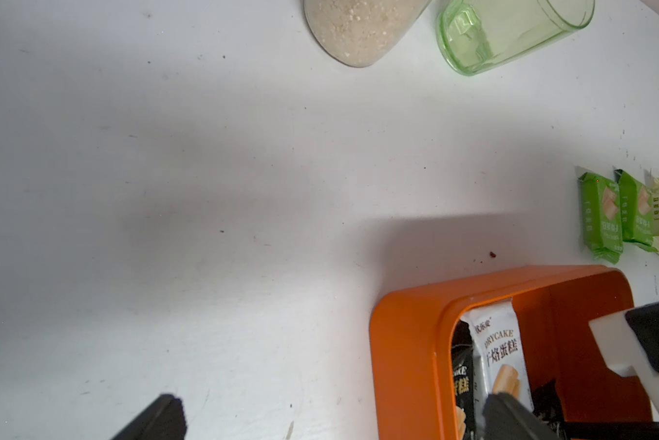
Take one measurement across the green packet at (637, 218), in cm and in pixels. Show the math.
Real span ≈ 7.3 cm
Opposite edges: (632, 176), (641, 247)
Apparent span = √((641 − 632)² + (247 − 176)²) = 72 px
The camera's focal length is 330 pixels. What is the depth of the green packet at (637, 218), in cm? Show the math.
Depth = focal length × real span ÷ apparent span = 330 × 7.3 ÷ 72 = 33.5 cm
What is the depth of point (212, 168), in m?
0.165
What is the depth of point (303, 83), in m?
0.194
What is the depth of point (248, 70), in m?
0.180
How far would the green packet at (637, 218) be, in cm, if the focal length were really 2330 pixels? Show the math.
Depth = focal length × real span ÷ apparent span = 2330 × 7.3 ÷ 72 = 236.2 cm
